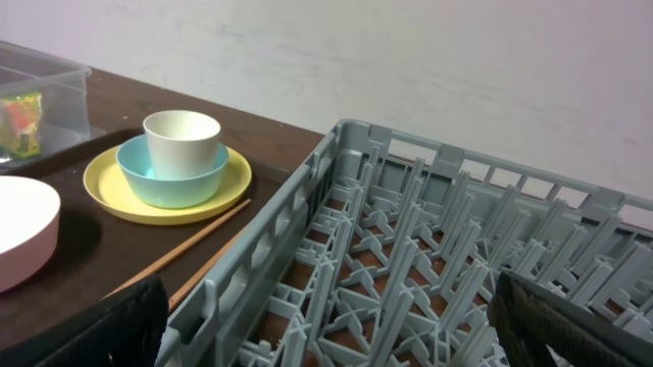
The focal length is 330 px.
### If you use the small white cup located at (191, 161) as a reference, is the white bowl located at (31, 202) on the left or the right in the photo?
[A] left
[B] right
[A] left

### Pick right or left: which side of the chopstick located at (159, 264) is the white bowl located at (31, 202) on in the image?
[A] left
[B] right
[A] left

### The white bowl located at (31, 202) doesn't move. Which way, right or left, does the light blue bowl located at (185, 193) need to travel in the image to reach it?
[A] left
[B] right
[A] left

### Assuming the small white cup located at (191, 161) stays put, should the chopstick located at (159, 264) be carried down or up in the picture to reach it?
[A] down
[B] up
[B] up

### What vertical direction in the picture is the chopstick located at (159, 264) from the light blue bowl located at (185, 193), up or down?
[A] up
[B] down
[B] down

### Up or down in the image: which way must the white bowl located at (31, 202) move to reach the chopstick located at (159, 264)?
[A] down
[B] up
[A] down

